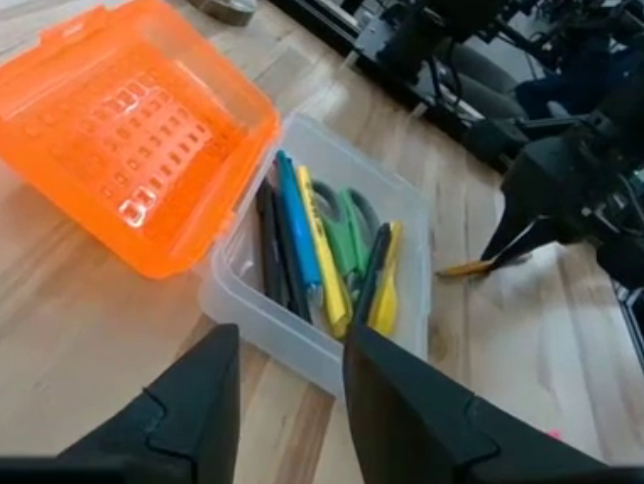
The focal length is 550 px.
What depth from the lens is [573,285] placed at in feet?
2.113

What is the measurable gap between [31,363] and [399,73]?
608 millimetres

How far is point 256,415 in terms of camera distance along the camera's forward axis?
0.876ft

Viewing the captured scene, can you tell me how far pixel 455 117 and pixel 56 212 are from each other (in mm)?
574

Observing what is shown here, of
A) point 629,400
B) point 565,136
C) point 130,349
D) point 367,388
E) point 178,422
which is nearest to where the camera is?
point 178,422

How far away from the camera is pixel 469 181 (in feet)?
2.221

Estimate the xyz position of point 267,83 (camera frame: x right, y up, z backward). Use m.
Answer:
(-0.054, 0.154, -0.538)

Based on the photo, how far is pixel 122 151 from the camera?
0.327 m

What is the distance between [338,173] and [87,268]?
246 mm

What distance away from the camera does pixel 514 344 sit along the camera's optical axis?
1.552ft

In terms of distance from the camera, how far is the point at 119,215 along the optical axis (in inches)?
10.11

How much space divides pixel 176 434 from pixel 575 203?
42.1 cm

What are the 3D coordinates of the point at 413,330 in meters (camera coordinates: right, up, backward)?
(0.059, -0.059, -0.370)

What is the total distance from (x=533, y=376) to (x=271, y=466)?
0.277 metres

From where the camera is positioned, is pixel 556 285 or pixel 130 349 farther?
pixel 556 285

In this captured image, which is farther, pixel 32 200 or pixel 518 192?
pixel 518 192

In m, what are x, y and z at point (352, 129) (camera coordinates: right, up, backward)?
(0.029, 0.116, -0.579)

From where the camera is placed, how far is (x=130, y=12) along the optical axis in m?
0.377

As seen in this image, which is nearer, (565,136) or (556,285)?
(565,136)

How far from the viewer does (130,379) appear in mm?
238

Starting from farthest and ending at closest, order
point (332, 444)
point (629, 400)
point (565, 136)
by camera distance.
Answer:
point (629, 400) → point (565, 136) → point (332, 444)

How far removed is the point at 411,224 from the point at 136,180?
0.234 meters

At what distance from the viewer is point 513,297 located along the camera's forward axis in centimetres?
53.4
